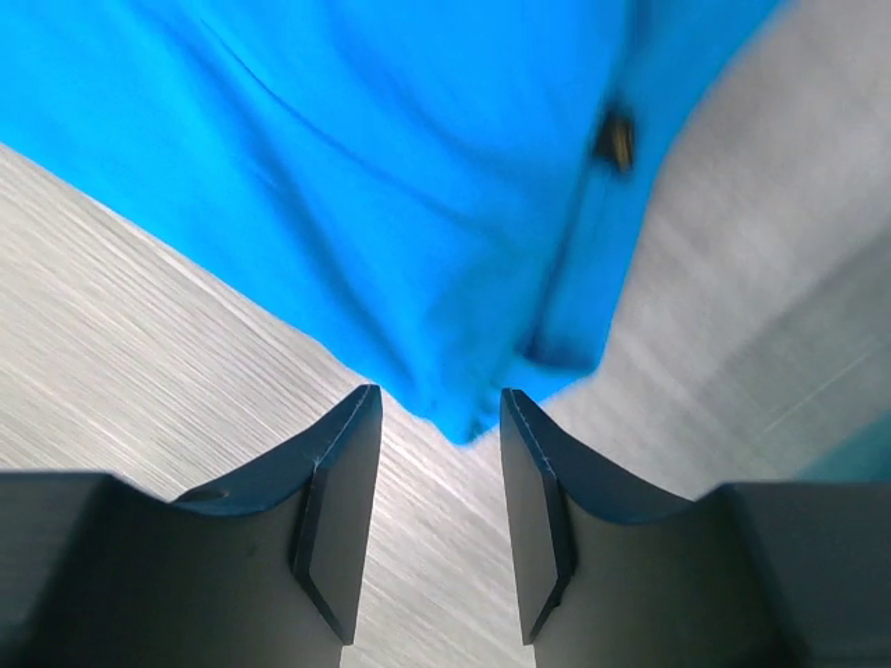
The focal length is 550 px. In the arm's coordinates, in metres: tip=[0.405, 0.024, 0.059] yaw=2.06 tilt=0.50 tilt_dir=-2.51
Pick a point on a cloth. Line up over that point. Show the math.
Cloth: at (460, 405)
Where the gripper would land: (448, 341)
Offset right in the image ≈ 0.005 m
Offset up in the image ≈ -0.025 m
Image right, in the arm's axes = (cos(yaw), sin(yaw)) = (cos(2.06), sin(2.06)) = (-0.470, 0.883)
Image up, in the arm's axes = (-sin(yaw), cos(yaw)) = (-0.883, -0.470)
Move = offset right × image right + offset up × image up = 0.005 × (-0.470, 0.883) + (-0.025) × (-0.883, -0.470) = (0.020, 0.016) m
New position = tip + move = (0.405, 0.024) + (0.020, 0.016) = (0.425, 0.040) m
Length of the move = √(0.020² + 0.016²) = 0.026 m
Lined up already (within 0.02 m)? 0.026 ≥ 0.02, so no
